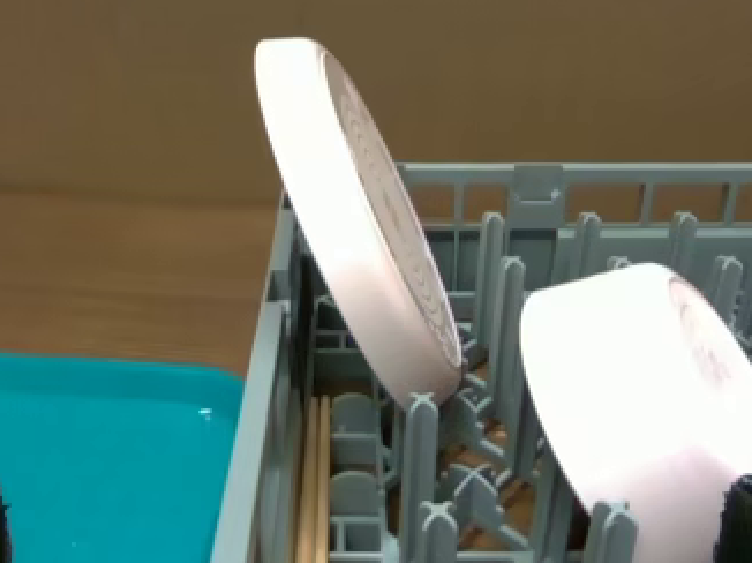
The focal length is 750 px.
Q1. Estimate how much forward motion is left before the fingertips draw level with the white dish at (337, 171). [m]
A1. About 0.175 meters

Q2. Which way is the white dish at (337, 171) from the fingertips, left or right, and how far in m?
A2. 0.009 meters left

